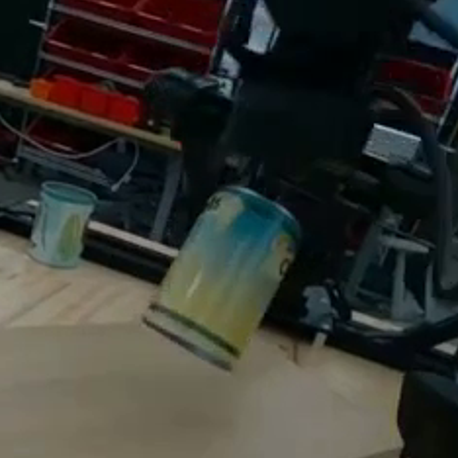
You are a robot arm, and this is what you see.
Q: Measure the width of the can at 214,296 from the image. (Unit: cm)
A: 6.1 centimeters
